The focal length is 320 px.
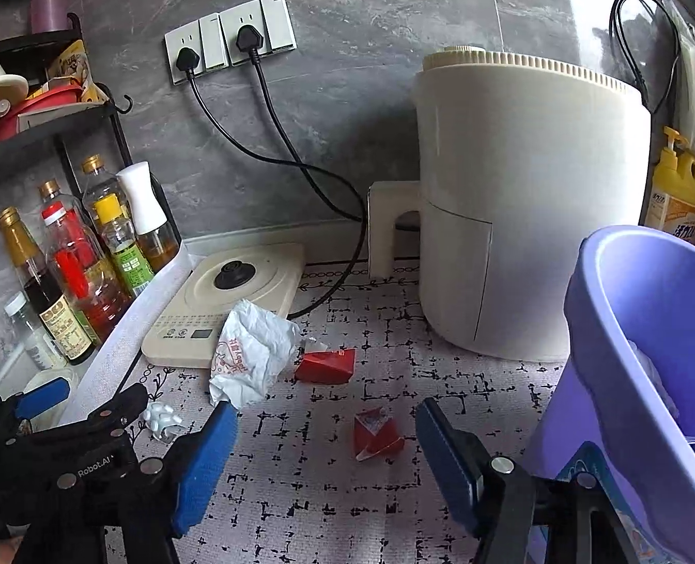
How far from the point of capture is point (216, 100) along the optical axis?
0.355 m

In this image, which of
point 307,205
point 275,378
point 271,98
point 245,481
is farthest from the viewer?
point 307,205

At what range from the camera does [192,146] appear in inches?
15.50

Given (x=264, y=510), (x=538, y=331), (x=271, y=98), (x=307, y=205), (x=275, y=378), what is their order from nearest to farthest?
(x=264, y=510) → (x=538, y=331) → (x=275, y=378) → (x=271, y=98) → (x=307, y=205)

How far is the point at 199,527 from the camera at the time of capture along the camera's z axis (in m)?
0.162

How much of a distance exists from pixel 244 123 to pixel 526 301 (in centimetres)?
38.8

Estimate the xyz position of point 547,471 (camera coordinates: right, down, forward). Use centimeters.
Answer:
(10.4, 9.0, 11.5)

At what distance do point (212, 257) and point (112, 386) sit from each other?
0.244m

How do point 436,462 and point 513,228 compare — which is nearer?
point 436,462

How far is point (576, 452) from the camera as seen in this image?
0.091 m

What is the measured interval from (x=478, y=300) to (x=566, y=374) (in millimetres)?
114

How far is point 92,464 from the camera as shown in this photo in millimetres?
85

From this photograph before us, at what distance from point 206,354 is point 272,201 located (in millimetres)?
248

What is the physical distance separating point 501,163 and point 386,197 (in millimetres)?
146

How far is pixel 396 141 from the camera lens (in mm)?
380

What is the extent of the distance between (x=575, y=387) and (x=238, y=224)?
1.528ft

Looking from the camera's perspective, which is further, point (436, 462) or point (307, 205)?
point (307, 205)

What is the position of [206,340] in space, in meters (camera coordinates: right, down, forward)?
(-0.144, 0.058, 0.299)

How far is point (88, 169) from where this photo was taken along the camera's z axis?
329 mm

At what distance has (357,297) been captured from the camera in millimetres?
377

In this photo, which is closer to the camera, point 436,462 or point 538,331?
point 436,462

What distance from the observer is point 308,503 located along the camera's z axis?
181mm

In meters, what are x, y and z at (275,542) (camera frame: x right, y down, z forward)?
(-0.046, 0.173, 0.156)
